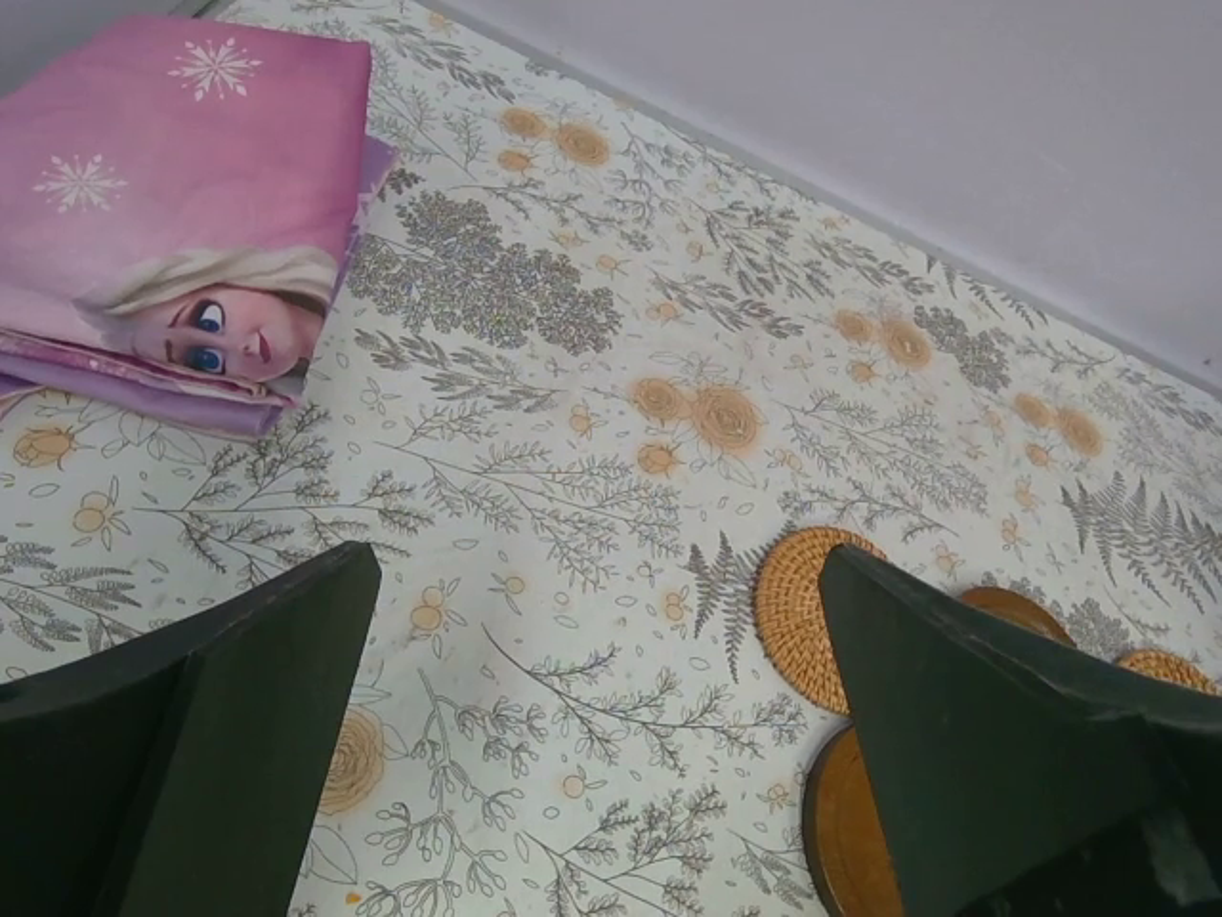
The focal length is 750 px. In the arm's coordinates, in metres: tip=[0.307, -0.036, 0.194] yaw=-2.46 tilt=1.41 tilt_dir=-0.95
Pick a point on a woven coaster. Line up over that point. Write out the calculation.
Woven coaster: at (791, 625)
Spot straight below the gripper: (456, 733)
Error right in the picture: about 0.158 m
Error up in the picture: about 0.058 m
Picture right, in the arm's axes = (cos(yaw), sin(yaw)) = (cos(-2.46), sin(-2.46)) = (-0.777, -0.630)
Picture up, in the arm's axes = (-sin(yaw), cos(yaw)) = (0.630, -0.777)
Move = error right * picture right + error up * picture up = 0.158 * (-0.777, -0.630) + 0.058 * (0.630, -0.777) = (-0.086, -0.145) m
Goal = tip + move = (0.307, -0.036) + (-0.086, -0.145) = (0.221, -0.181) m
Distance to move = sqrt((-0.086)^2 + (-0.145)^2) = 0.169 m
Lined up already (within 0.02 m)? 0.169 >= 0.02, so no
